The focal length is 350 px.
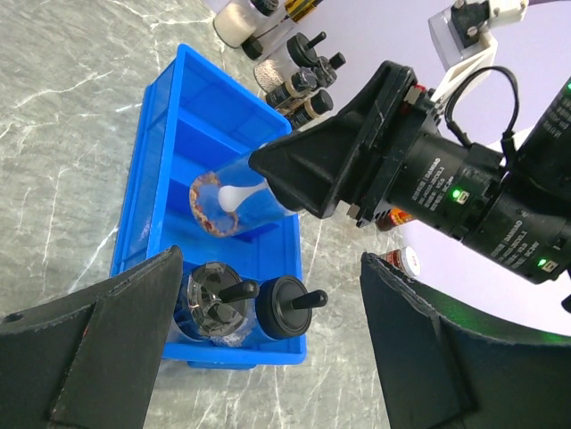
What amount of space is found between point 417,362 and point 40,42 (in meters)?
0.46

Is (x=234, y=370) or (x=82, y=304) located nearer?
(x=82, y=304)

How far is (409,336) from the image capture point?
9.1cm

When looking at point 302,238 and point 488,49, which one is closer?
point 488,49

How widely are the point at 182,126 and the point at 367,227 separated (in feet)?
1.77

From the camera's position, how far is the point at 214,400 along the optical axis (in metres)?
0.38

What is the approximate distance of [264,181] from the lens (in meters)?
0.27

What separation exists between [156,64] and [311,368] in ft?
1.60

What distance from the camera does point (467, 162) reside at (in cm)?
21.2

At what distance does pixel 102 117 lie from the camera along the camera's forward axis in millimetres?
392

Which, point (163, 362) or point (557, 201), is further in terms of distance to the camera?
point (163, 362)

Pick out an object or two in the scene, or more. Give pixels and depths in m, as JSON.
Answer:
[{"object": "jar", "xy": [234, 201], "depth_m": 0.285}]

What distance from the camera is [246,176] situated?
277 millimetres

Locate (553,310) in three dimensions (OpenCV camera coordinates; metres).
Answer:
(0.580, 0.201, 0.743)

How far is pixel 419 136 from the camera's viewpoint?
8.70 inches

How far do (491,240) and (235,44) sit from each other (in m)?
0.59

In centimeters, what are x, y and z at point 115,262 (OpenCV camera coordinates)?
(-16.5, 4.4, 34.0)

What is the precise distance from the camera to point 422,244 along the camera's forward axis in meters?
1.00
